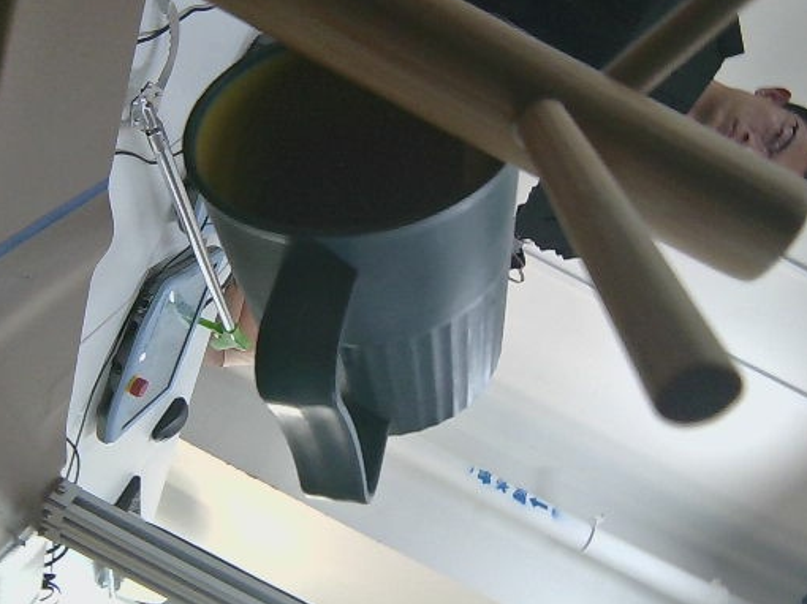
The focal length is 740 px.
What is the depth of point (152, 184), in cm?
89.2
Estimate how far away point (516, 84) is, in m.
0.140
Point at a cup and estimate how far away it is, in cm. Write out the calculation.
Pixel: (396, 337)
Edge pixels: (246, 297), (514, 210)
Apparent size = √((514 - 246)² + (297 - 210)²) = 282 px
Physical size ≈ 6.6 cm
Distance from the camera = focal length × physical size / apparent size = 740 × 6.6 / 282 = 17.3 cm
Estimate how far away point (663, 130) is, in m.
0.139
